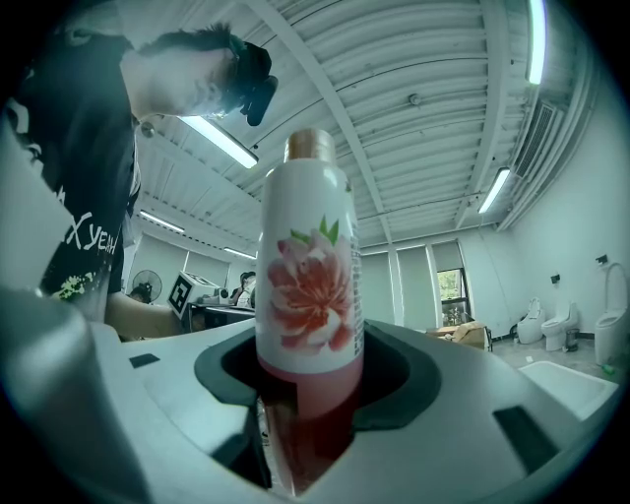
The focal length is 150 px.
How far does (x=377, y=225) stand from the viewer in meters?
3.215

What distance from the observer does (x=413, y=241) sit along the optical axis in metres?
3.367

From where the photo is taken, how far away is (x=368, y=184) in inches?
74.15

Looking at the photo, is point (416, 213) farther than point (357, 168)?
Yes

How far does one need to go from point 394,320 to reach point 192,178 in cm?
495.4

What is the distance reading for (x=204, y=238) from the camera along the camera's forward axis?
4.250 meters

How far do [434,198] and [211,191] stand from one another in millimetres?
3967

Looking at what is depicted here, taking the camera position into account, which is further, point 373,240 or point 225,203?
point 373,240

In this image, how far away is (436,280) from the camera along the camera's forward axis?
9.469 ft

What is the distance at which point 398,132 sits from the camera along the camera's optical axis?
1.250 m

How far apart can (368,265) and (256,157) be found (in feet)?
11.431

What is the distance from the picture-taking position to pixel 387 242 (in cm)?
357.0

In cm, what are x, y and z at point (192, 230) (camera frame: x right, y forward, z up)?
(-369.5, 373.2, 58.1)

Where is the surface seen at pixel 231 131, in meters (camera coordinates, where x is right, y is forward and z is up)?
(-0.932, 1.276, 1.332)

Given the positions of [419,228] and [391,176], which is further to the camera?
[419,228]

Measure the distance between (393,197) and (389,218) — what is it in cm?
68.0

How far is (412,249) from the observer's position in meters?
3.381
